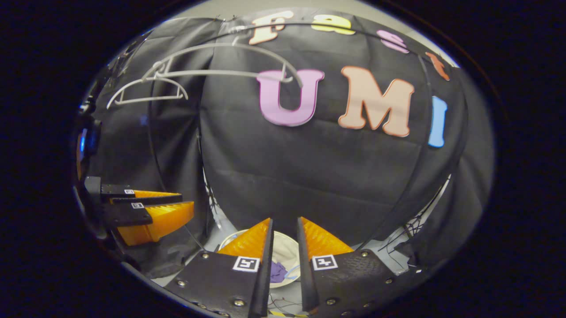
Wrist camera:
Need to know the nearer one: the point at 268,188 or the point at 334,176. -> The point at 334,176
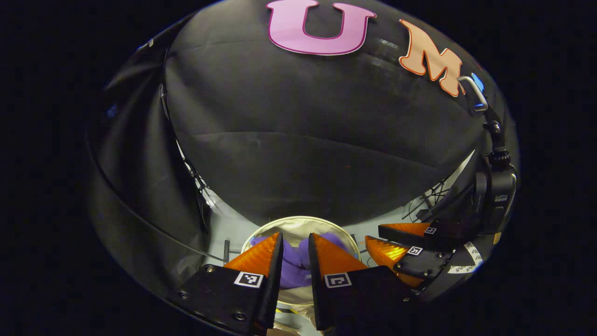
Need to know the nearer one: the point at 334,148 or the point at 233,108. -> The point at 233,108
